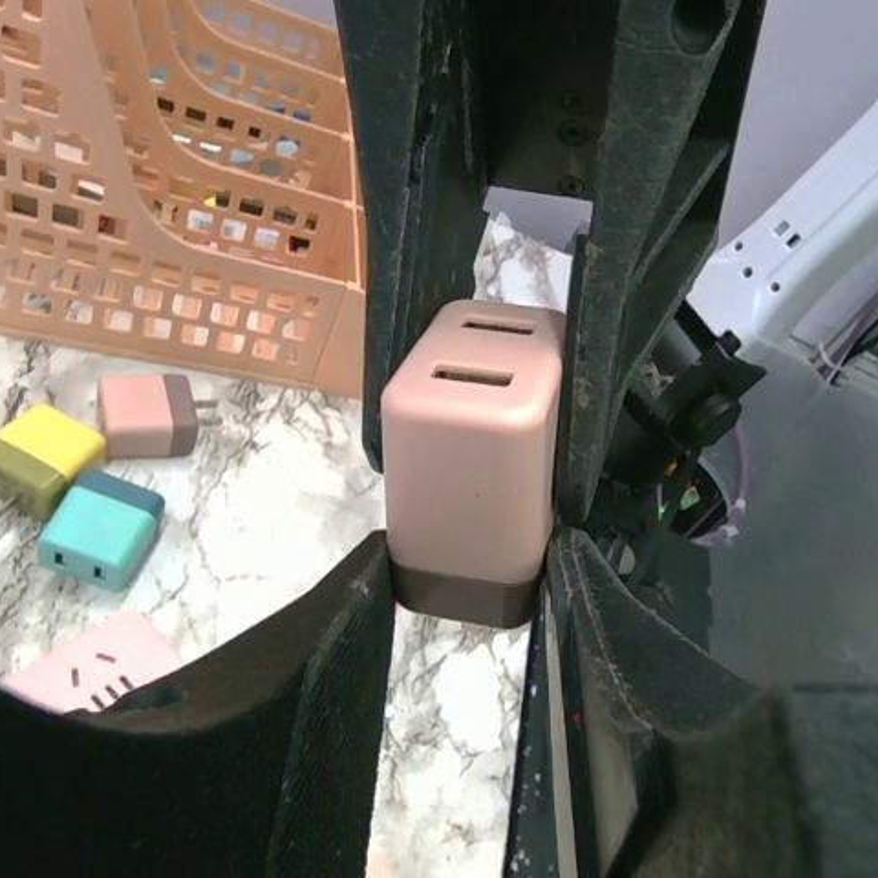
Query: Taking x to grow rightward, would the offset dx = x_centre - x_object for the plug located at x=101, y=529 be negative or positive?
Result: positive
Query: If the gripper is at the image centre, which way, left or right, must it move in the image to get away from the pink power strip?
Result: right
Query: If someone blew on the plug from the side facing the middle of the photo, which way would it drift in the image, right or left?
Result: left
